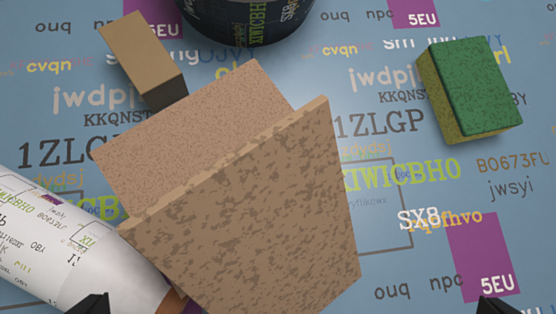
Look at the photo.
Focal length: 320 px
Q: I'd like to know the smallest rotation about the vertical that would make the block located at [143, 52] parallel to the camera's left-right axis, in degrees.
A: 55
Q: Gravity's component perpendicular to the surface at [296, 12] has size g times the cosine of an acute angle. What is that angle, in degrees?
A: 82
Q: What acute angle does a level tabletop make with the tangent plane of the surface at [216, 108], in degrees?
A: 0
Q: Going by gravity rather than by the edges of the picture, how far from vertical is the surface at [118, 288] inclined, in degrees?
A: 64
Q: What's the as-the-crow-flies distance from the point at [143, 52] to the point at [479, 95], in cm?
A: 28.4
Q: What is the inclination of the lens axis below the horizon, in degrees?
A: 73
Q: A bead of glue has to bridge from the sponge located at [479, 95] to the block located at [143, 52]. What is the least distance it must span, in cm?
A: 21.9
